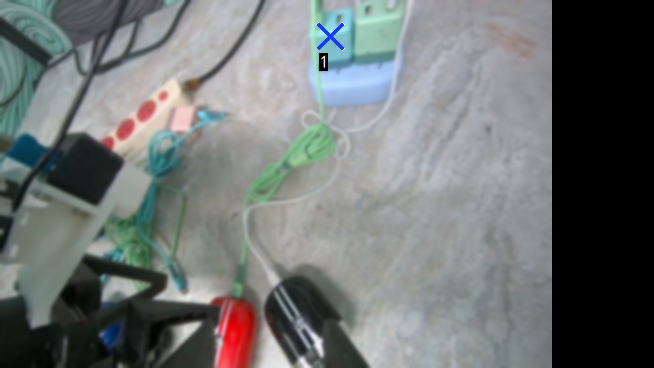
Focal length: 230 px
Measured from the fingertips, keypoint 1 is 251 mm away.
